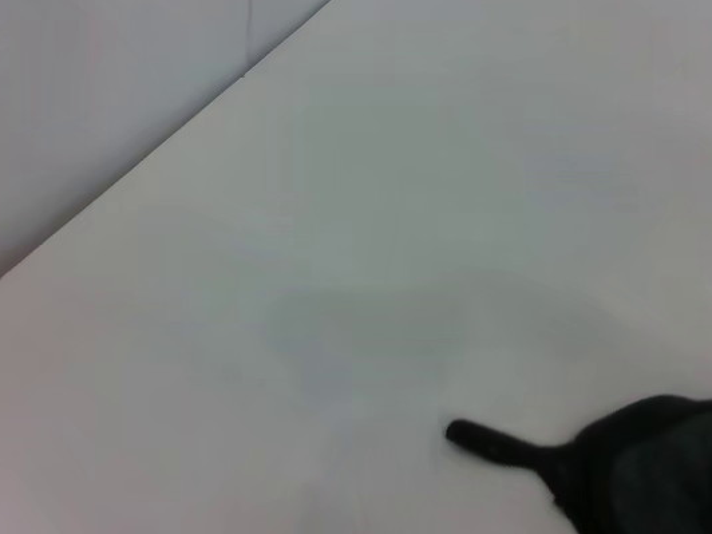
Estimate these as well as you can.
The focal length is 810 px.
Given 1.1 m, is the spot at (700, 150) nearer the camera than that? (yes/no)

Yes.

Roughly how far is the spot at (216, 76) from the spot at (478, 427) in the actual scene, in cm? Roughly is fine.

Somewhere around 30 cm.

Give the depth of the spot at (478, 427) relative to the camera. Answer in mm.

Estimated at 399 mm.

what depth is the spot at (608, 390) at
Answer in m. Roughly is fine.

It's about 0.42 m away.

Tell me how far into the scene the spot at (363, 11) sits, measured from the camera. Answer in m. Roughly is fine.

I'd say 0.65 m.

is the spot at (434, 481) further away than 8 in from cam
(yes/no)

Yes.

